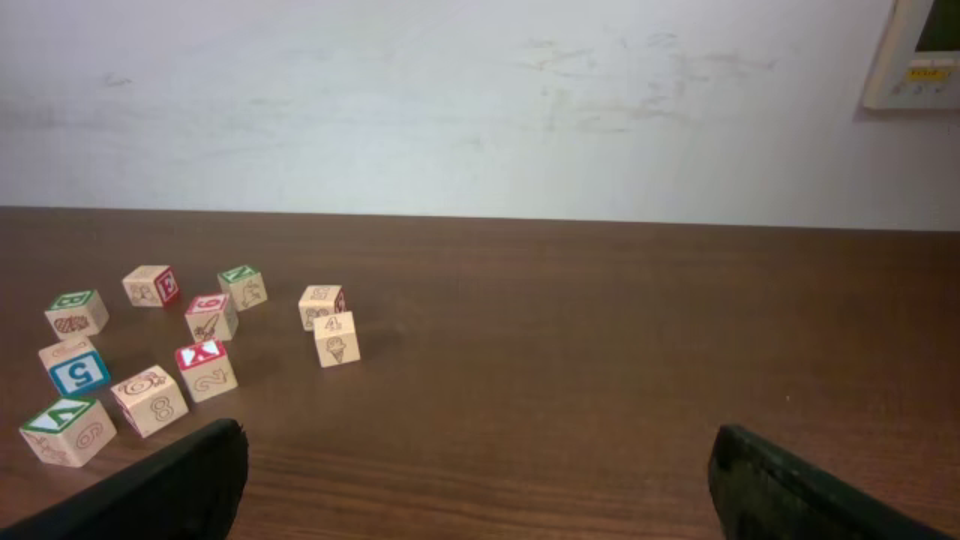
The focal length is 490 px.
If an object sitting exactly at the photo's centre swapped places with the blue-printed cube at (71,359), which way would that object move, right or left?
A. left B. right
A.
If the robot's rightward approach in the camera view was meant to end in line with the blue-printed cube at (71,359), which error did it make, stopped short or overshot?
A. stopped short B. overshot
B.
